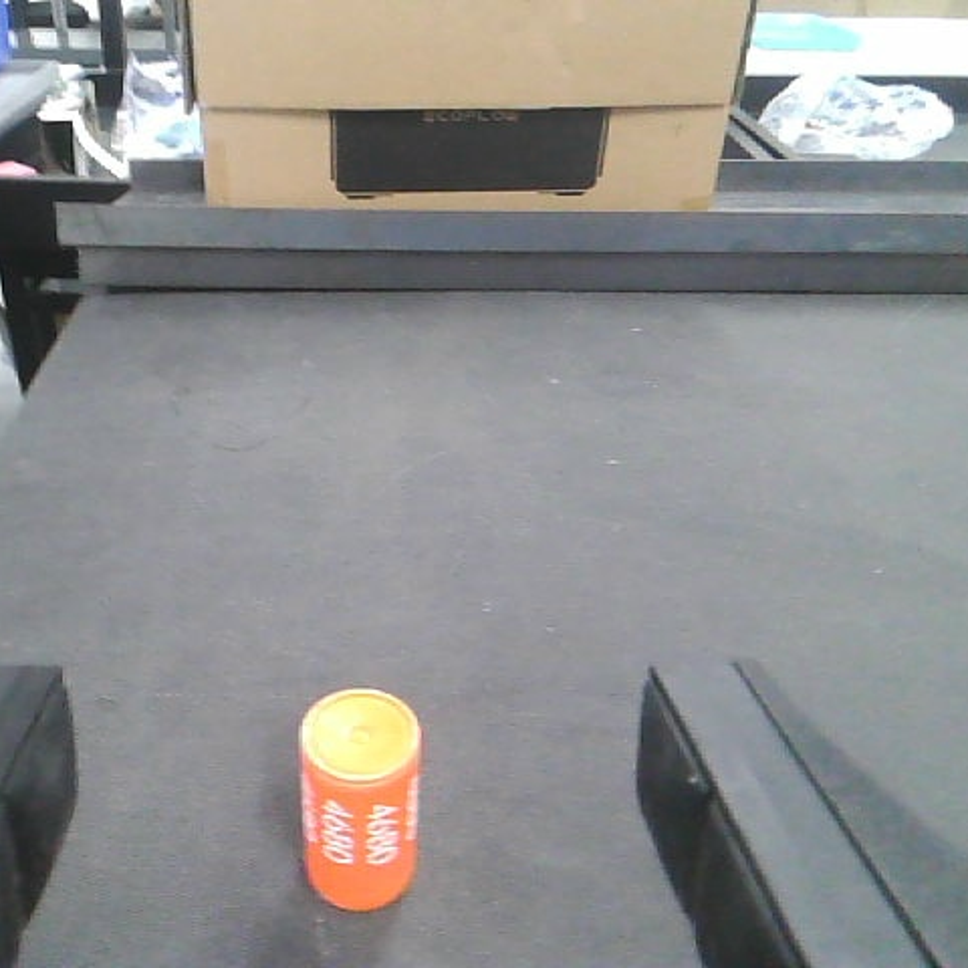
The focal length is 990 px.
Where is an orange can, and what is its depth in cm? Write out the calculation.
Location: (361, 737)
Edge pixels: (360, 688), (360, 910)
Apparent span = 910 - 688 = 222 px
Physical span ~ 8.8 cm
Distance = focal length * physical span / apparent span = 990 * 8.8 / 222 = 39.2 cm
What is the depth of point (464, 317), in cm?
85.8
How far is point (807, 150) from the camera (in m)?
1.497
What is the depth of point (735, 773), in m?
0.092
